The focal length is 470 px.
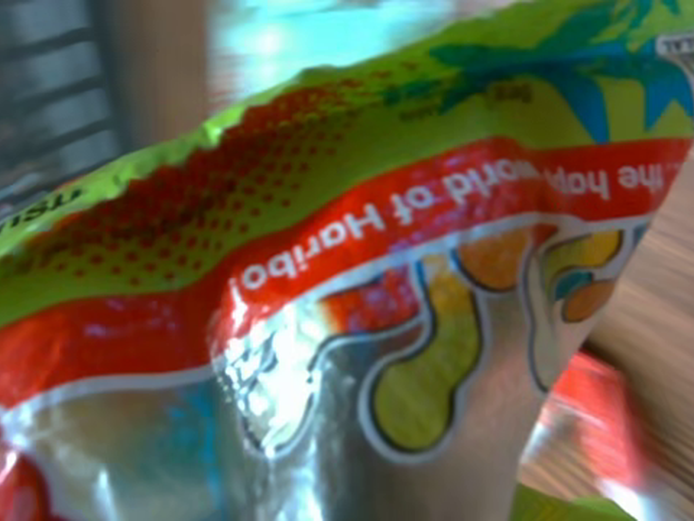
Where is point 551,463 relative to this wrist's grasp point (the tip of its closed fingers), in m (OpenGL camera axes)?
(0.100, -0.062, -0.130)

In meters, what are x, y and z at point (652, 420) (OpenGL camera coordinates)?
(0.115, -0.060, -0.178)

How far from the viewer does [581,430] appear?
20.4cm

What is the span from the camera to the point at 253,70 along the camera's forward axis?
10.03 inches

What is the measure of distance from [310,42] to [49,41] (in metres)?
0.25

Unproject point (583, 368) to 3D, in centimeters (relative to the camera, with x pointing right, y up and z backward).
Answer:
(9.4, -4.3, -18.9)

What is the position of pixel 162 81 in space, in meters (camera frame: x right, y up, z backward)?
(-0.133, 0.129, -0.333)

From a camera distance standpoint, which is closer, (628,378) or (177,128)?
(628,378)

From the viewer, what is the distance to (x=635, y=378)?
17.5 cm

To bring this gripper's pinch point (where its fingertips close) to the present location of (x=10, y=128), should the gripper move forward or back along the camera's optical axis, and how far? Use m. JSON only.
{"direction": "forward", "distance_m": 0.253}

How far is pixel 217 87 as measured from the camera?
0.29m

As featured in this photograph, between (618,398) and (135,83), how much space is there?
0.38m

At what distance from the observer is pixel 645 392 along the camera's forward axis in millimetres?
175

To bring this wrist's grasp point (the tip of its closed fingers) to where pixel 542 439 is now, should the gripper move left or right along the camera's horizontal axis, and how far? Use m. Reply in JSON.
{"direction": "right", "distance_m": 0.095}

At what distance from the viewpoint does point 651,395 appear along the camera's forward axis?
6.86 inches

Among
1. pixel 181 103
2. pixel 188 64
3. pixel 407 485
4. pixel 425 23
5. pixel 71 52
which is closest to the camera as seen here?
pixel 407 485

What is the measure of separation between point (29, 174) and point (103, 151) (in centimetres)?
6.4

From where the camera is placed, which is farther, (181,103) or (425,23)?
(181,103)

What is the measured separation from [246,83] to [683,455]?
265 mm

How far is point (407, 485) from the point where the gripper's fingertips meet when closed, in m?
0.04

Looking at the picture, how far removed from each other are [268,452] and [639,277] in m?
0.14

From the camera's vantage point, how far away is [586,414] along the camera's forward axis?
198mm

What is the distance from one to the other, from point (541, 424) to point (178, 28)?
0.998 ft

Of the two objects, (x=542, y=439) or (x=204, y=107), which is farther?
(x=204, y=107)

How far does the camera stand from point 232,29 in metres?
0.25

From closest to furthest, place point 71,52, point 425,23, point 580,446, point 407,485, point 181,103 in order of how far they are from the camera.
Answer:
point 407,485
point 425,23
point 580,446
point 181,103
point 71,52

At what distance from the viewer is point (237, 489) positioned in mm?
67
